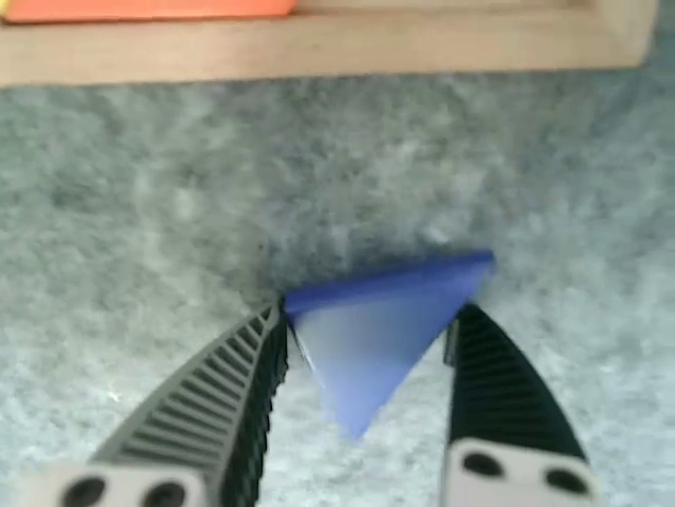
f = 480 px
| Distance (the spot at pixel <229, 92>, the spot at pixel <263, 167>) (inches) | 0.7 |
| the spot at pixel <117, 182> distance from the spot at pixel <191, 153> (inches) | 0.7 |
| measured depth of the spot at pixel <191, 153> (inches) | 4.1 |
| camera range to the spot at pixel <117, 182> (inches) | 4.1 |
| straight-line distance the spot at pixel <224, 147> to the spot at pixel <104, 196> (inches) | 1.1 |
